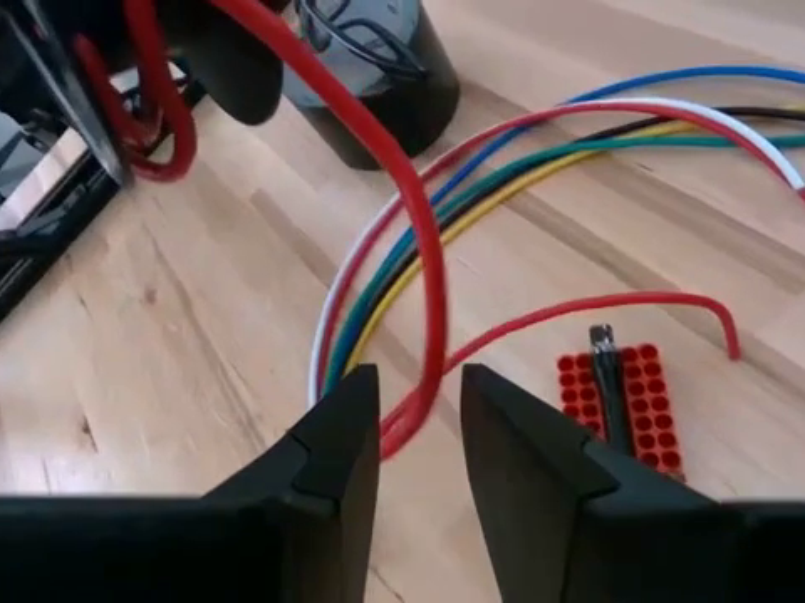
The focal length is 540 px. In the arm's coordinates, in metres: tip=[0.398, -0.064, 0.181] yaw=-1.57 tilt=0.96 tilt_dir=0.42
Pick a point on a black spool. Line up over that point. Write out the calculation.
Black spool: pixel (411, 99)
Going straight down, the gripper lands at: (592, 497)
Offset right in the picture ≈ -0.054 m
Offset up in the picture ≈ 0.229 m
Picture right, in the arm's axes = (cos(yaw), sin(yaw)) = (cos(-1.57), sin(-1.57)) = (0.001, -1.000)
Picture up, in the arm's axes = (-sin(yaw), cos(yaw)) = (1.000, 0.001)
Move = offset right · picture right + offset up · picture up = -0.054 · (0.001, -1.000) + 0.229 · (1.000, 0.001) = (0.229, 0.054) m
New position = tip + move = (0.398, -0.064) + (0.229, 0.054) = (0.627, -0.010) m
Length of the move = √(0.229² + 0.054²) = 0.235 m
Lined up before moving (within 0.02 m)? 0.235 ≥ 0.02, so no
